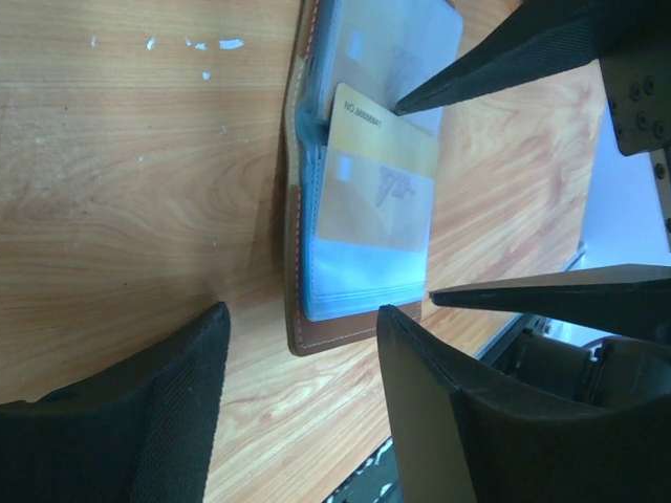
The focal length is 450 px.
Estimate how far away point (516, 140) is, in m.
0.334
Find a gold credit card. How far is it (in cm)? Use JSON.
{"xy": [376, 199], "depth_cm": 18.1}
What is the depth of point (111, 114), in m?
0.111
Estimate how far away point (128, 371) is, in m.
0.089
